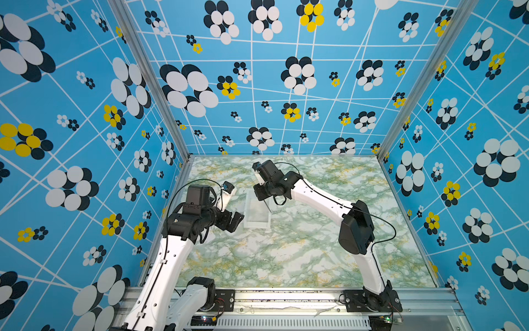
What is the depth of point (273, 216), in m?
0.969
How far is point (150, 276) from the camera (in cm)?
42.5
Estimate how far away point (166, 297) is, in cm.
41.7
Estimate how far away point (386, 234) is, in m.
0.911
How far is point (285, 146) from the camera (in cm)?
122.3
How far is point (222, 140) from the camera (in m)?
1.188
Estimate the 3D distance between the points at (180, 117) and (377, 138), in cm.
109.5
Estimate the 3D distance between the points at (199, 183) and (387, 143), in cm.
107.8
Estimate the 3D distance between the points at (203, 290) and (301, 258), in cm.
40.6
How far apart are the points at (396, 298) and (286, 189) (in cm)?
59.4
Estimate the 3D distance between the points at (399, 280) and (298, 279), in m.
0.394
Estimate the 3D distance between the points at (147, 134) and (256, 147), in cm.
56.6
